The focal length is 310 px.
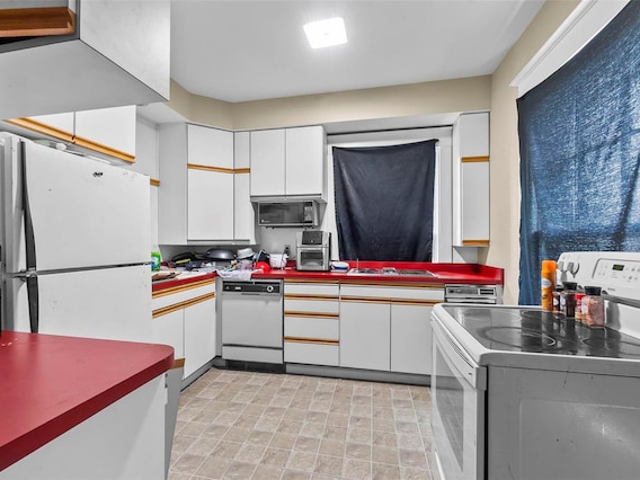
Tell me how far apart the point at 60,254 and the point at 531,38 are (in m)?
2.93

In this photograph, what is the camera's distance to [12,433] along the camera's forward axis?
419 mm

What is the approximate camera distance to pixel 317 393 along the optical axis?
7.97 ft

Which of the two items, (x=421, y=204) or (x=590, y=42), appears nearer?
(x=590, y=42)

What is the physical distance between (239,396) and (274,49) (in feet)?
8.67

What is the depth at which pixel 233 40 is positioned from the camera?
7.30 feet

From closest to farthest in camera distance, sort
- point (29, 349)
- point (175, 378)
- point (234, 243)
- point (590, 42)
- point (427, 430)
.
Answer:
point (29, 349) → point (175, 378) → point (590, 42) → point (427, 430) → point (234, 243)

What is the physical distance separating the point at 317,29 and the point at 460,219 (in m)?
1.92

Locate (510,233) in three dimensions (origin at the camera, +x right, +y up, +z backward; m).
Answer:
(1.42, 0.05, -2.35)

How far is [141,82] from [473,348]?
1244 millimetres

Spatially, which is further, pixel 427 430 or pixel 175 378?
pixel 427 430

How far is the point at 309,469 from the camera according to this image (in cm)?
162

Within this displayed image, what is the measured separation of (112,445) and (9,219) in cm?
107

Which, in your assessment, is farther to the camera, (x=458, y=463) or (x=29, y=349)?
(x=458, y=463)

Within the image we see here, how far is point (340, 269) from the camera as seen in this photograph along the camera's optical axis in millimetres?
2982

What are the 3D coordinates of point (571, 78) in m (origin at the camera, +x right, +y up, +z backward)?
(1.28, 0.82, -1.62)

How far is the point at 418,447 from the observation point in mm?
1802

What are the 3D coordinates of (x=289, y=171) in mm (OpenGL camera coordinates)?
(-312, 678, -3091)

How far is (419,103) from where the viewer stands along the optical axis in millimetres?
2853

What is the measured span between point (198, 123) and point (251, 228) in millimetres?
1150

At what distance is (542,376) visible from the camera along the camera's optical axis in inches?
34.1

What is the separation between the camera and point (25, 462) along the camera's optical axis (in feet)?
1.48

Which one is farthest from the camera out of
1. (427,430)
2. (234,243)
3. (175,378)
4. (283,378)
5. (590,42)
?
(234,243)
